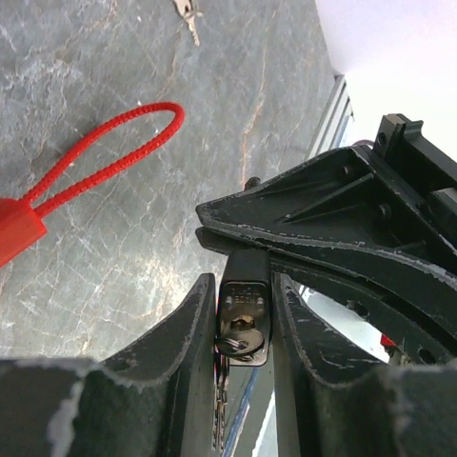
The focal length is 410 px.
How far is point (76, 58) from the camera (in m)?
0.237
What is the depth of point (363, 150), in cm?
19.2
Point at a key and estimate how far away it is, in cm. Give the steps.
Location: (243, 340)
Opposite edges: (230, 324), (248, 354)
Size in pixels = √((248 − 230)² + (354 − 324)²) = 35 px
Actual size ≈ 1.0 cm
Depth = focal length × actual size ÷ size in pixels = 410 × 1.0 ÷ 35 = 11.7 cm
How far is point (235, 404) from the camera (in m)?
0.399
